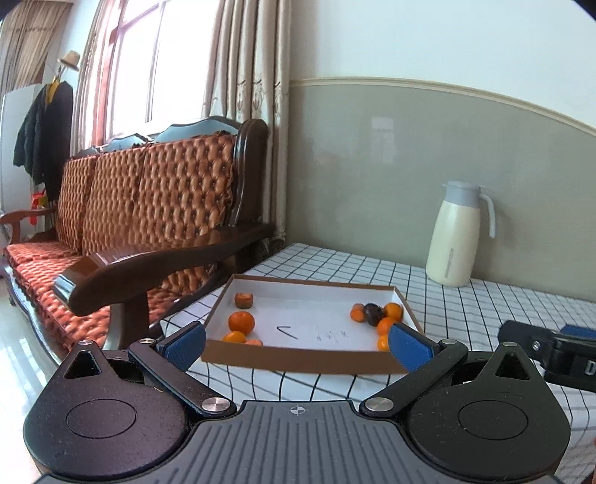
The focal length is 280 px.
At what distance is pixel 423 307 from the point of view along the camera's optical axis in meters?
0.550

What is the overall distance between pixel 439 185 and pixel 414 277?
0.279 m

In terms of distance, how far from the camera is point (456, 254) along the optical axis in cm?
62.0

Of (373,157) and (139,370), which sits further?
(373,157)

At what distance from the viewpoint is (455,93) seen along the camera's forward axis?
614 millimetres

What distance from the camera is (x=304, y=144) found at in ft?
2.816

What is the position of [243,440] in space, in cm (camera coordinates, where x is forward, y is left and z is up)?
(4.8, 1.1, -3.8)

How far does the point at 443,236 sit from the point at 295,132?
22.23 inches

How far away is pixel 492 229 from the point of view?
0.583m

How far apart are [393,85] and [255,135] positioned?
452 mm

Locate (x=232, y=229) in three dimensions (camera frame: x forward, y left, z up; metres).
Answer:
(0.766, 0.185, 0.078)

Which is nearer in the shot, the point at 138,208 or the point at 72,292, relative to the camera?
the point at 72,292

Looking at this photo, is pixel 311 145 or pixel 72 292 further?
pixel 311 145

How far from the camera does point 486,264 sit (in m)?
0.707

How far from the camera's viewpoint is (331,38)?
72.5 cm

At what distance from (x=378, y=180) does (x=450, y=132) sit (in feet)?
0.892

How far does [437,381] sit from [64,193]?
1.996m

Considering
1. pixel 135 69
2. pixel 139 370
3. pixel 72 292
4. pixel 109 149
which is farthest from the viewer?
pixel 135 69

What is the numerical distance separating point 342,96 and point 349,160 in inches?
8.32

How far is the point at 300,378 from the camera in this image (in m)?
0.358

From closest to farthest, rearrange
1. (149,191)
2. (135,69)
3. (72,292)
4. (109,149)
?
(72,292) < (149,191) < (109,149) < (135,69)

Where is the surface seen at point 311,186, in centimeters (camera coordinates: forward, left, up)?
(88.9, -4.3, 23.0)

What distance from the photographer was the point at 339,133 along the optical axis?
31.52 inches
